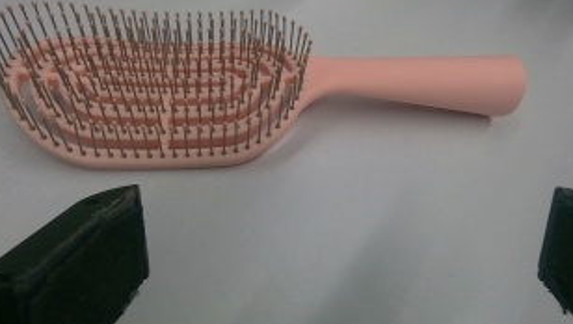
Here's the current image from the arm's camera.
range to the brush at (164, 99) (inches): 7.1
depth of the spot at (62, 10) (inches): 8.6
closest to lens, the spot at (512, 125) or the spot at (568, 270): spot at (568, 270)
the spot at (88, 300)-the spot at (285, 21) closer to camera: spot at (88, 300)
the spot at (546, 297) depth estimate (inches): 6.1
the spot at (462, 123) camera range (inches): 8.2
